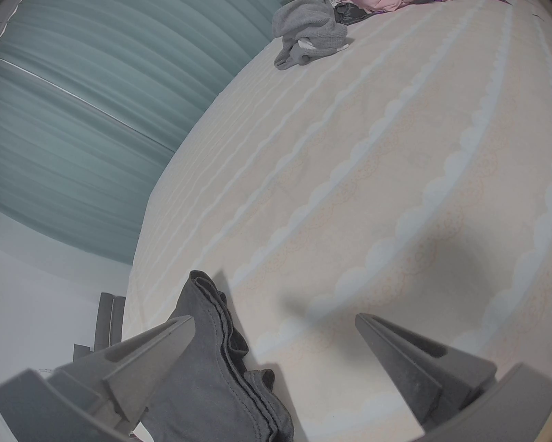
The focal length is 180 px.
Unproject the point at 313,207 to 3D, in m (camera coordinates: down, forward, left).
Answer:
(-0.012, 0.155, -0.033)

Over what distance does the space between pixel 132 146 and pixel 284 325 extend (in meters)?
1.71

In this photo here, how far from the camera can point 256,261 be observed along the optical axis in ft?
0.57

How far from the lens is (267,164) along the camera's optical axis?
0.756 feet

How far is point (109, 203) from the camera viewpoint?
1.33 metres

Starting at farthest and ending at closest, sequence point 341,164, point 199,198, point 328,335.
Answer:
1. point 199,198
2. point 341,164
3. point 328,335

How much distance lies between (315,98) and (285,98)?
0.271ft

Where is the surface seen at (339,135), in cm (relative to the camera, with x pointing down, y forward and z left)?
(-8.7, 16.8, -6.5)

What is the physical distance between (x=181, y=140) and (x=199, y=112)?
0.893 feet

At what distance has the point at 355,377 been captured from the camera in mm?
80

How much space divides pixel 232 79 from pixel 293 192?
147.4 cm

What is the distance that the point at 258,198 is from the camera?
0.21 meters

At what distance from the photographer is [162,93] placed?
101.1 centimetres

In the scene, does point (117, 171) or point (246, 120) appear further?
point (117, 171)

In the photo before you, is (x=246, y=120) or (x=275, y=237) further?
(x=246, y=120)

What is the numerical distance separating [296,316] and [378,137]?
0.540ft

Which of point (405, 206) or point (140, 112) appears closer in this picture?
point (405, 206)

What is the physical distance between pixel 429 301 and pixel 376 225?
0.196 feet

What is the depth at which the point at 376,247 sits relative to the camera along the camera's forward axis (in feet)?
0.36

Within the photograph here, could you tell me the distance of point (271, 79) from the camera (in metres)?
0.39

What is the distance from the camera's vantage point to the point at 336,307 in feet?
0.36

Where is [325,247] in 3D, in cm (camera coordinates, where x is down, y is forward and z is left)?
(2.0, 13.3, -3.8)

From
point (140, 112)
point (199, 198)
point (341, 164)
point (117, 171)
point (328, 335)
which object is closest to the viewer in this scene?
point (328, 335)
